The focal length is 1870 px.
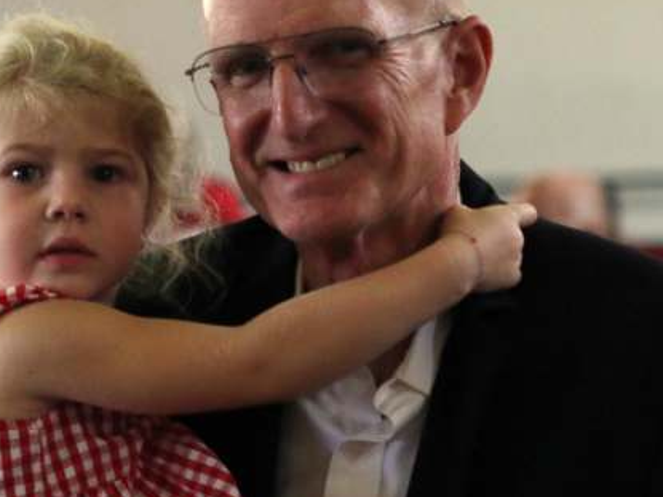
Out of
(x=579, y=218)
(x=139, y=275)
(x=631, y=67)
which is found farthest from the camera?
(x=631, y=67)

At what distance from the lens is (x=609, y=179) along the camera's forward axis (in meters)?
8.39

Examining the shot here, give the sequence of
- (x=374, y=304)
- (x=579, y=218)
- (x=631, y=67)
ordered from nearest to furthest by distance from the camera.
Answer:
1. (x=374, y=304)
2. (x=579, y=218)
3. (x=631, y=67)

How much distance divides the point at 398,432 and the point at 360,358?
0.63ft

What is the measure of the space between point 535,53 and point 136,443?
7079 millimetres

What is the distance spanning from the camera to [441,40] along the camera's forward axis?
1.78 meters

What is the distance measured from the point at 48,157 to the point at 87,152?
0.04 m

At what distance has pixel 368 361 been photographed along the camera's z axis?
164 cm

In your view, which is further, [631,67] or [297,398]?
[631,67]

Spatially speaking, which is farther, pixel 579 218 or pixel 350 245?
pixel 579 218

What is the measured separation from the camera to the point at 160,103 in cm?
178

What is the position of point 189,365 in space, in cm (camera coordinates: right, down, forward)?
(-12, 10, 161)

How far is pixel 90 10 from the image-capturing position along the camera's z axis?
9.23 m

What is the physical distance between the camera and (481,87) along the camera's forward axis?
6.12 ft

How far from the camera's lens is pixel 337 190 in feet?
5.55

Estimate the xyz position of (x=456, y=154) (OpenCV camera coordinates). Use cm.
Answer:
(12, -9, 185)

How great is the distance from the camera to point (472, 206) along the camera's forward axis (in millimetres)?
1889

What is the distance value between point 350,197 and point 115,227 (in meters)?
0.22

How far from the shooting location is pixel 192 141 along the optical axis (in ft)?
6.11

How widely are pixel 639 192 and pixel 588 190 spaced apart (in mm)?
3522

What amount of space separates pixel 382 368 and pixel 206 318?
0.64 feet

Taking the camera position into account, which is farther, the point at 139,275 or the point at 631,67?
the point at 631,67

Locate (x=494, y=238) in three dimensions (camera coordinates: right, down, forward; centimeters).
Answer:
(15, -1, 168)
